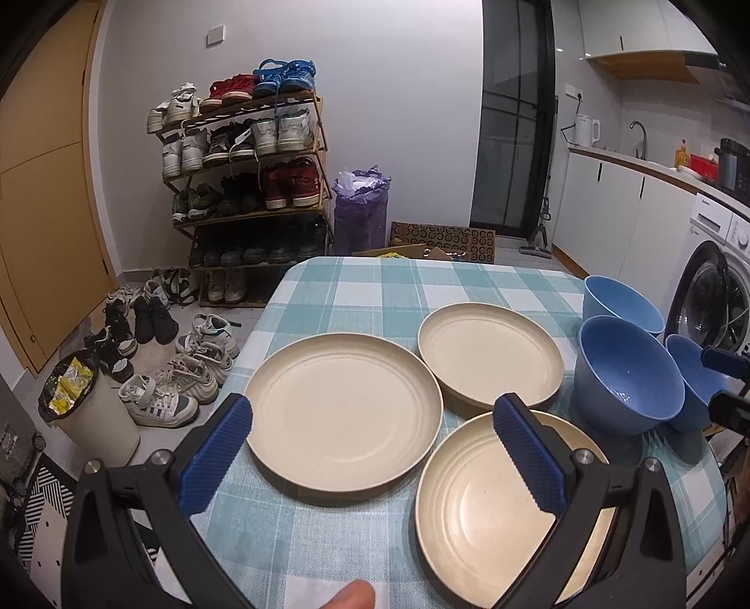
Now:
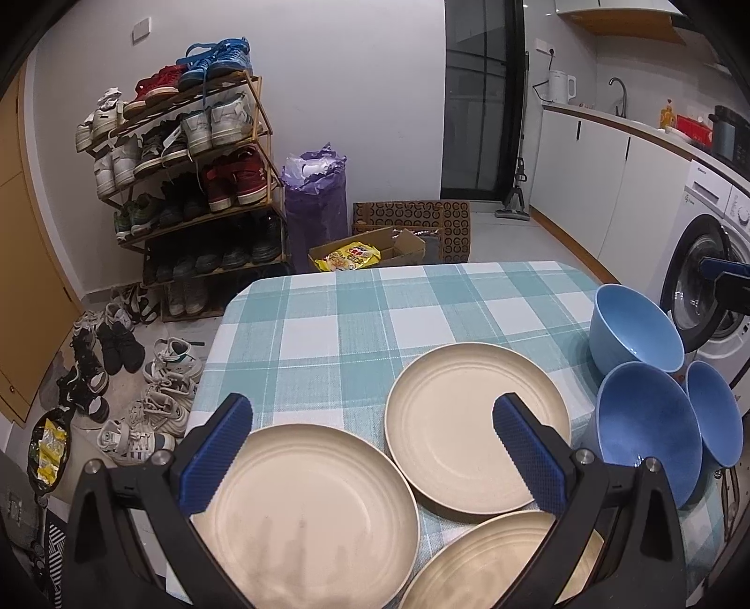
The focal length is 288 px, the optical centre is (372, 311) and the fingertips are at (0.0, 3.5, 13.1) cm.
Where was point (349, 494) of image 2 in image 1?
[384, 391]
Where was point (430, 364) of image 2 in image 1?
[452, 315]
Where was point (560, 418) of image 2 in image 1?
[556, 362]
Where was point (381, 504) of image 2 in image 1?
[411, 398]
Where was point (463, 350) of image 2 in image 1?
[479, 309]
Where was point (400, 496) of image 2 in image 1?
[428, 393]
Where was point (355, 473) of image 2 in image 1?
[390, 375]
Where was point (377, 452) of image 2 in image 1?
[412, 356]
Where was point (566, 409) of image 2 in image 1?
[560, 352]
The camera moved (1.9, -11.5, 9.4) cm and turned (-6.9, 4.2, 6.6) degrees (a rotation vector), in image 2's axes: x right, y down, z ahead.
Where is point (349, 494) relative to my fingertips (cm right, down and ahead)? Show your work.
Match in image 1: (384, 391)
Lens distortion: too large to triangulate
Depth by eye: about 21.6 cm
Right of the camera: about -2.1 cm
Down from the camera: about 16.1 cm
From the fingertips = (right, down, depth) - fingertips = (-2.1, 16.1, 21.6) - (0.0, 3.5, 13.1) = (-2.1, 12.6, 8.5) cm
Between the fingers? no
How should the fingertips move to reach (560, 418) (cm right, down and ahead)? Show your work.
Match in image 1: (556, 362)
Lens distortion: too large to triangulate
Depth by eye: about 24.2 cm
Right of the camera: about 19.9 cm
Down from the camera: about 11.3 cm
From the fingertips = (right, down, depth) - fingertips = (19.9, 11.3, 24.2) - (0.0, 3.5, 13.1) = (19.9, 7.8, 11.1) cm
Between the fingers? no
